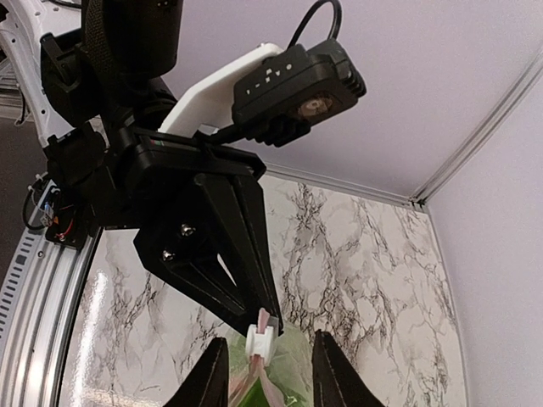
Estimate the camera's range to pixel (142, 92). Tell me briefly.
About 0.160 m from the camera.

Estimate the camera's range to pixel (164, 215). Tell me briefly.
About 0.135 m from the camera.

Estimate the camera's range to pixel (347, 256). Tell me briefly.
About 0.527 m from the camera.

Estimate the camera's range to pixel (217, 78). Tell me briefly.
About 0.117 m from the camera.

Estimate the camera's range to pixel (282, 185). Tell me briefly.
About 0.587 m from the camera.

